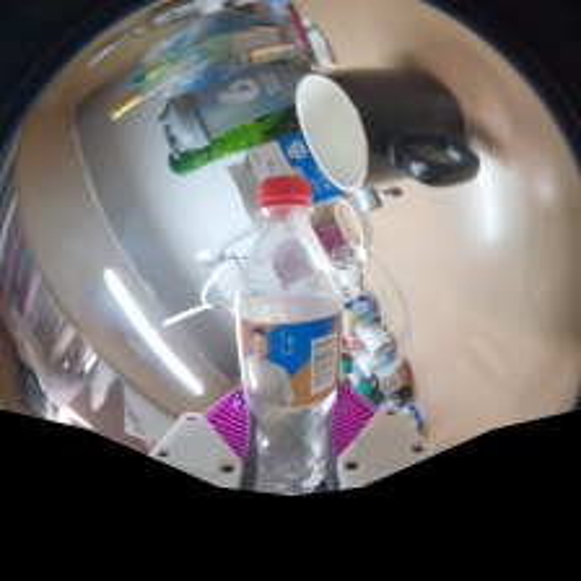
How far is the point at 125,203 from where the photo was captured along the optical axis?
45.5 centimetres

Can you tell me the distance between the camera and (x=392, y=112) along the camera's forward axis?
0.286ft

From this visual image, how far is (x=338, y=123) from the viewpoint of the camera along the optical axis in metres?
0.13

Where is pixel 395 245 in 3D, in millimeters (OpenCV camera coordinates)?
(144, -61, 288)

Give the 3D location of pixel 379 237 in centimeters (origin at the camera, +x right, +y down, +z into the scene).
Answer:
(13.5, -8.0, 32.3)

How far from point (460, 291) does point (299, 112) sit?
0.752ft

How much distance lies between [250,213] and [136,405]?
0.38 m

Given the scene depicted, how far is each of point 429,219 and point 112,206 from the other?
0.70 metres

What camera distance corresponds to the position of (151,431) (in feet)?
0.85

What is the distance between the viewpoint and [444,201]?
160 mm

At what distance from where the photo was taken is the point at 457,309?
201 millimetres

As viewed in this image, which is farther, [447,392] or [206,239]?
[206,239]

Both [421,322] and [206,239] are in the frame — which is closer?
[421,322]

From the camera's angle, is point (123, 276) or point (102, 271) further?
point (123, 276)

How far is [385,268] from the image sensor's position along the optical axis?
35.3cm

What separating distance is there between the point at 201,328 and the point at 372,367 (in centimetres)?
54.3

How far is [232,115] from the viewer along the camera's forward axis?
22.2 centimetres

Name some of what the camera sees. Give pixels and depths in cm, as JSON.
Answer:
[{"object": "table", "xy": [105, 260], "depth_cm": 33.6}]
